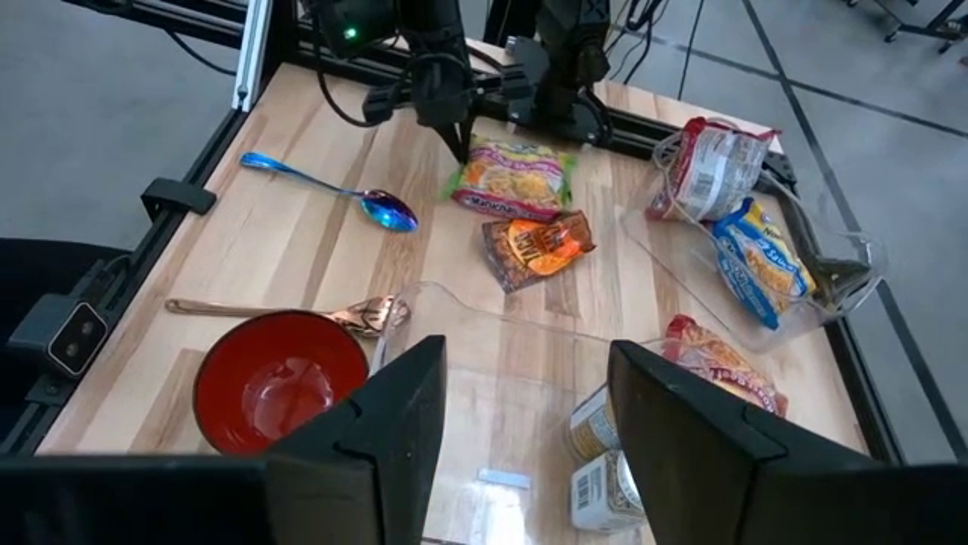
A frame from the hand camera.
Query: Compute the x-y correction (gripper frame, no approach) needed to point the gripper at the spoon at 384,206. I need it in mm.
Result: 115 left, then 58 down
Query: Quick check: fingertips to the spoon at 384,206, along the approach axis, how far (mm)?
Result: 410
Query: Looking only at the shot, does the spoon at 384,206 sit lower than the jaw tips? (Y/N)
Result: N
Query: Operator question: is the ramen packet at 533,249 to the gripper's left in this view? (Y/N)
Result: N
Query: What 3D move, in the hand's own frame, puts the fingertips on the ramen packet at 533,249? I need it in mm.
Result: 41 right, then 106 down, then 415 forward
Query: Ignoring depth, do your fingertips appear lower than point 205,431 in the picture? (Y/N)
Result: N
